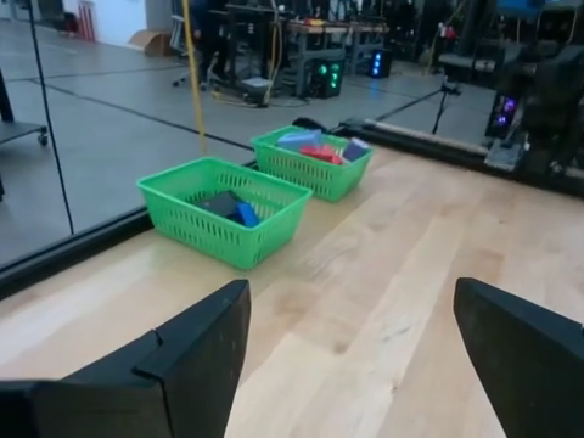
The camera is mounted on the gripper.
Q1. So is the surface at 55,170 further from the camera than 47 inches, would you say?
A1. yep

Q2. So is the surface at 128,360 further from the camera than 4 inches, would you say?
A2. nope

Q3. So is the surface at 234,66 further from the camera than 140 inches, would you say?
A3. yep

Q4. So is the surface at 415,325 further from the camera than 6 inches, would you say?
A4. yep

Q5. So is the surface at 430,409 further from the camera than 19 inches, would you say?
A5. nope

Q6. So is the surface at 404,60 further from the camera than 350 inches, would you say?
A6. nope

